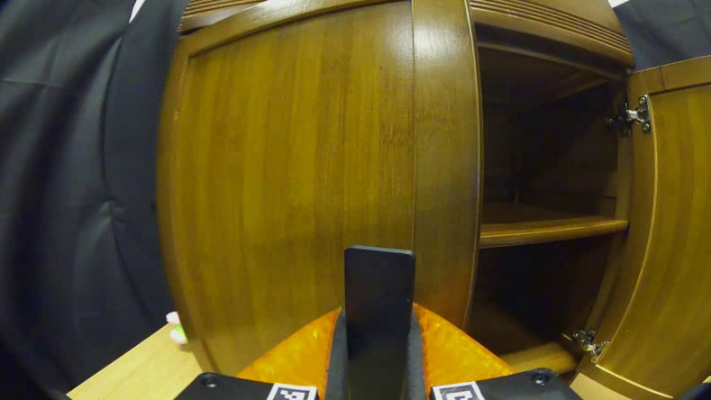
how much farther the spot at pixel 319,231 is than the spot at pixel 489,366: 9.1cm
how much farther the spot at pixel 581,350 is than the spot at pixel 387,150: 15.7cm
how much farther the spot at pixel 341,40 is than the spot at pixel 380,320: 3.3cm
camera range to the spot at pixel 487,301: 61.5cm
